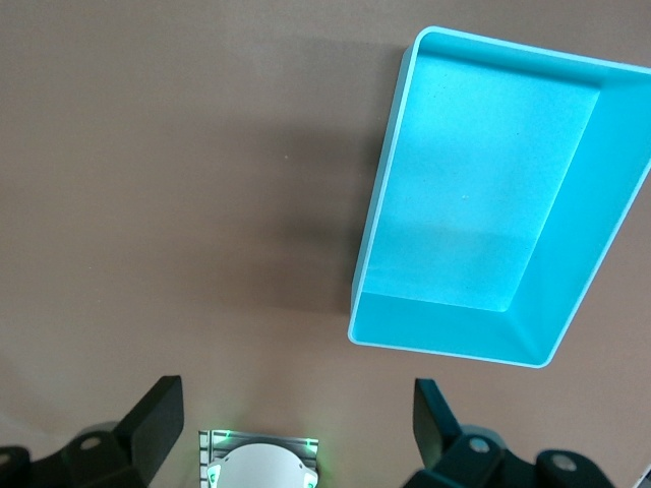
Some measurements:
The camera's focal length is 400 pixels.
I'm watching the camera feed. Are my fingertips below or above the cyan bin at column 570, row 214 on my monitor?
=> In the frame, the fingertips are below the cyan bin at column 570, row 214.
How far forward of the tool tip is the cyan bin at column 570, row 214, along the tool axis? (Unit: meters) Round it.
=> Something like 0.29 meters.
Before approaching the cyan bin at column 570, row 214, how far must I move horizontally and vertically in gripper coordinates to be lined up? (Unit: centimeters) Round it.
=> It's 29 centimeters right and 6 centimeters up in the gripper's frame.
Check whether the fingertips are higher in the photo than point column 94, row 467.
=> Yes.
